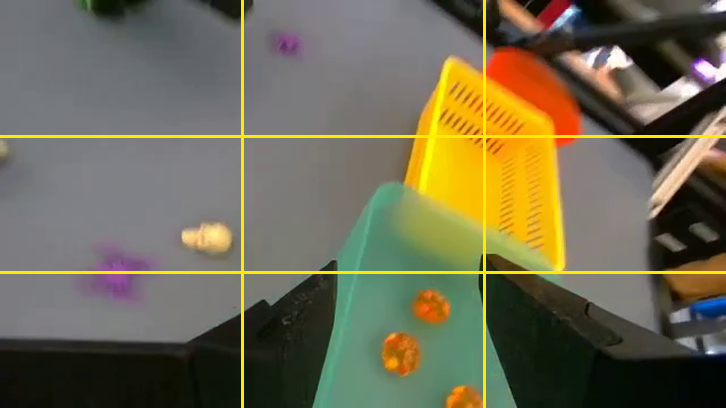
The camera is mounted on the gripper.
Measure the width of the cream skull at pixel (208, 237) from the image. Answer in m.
roughly 0.016 m

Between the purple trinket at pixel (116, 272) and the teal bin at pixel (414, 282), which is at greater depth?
the teal bin

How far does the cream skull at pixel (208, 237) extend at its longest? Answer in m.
roughly 0.026 m

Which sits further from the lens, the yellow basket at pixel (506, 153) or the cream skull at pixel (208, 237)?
the yellow basket

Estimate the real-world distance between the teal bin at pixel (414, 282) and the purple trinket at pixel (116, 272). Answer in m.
roughly 0.171 m

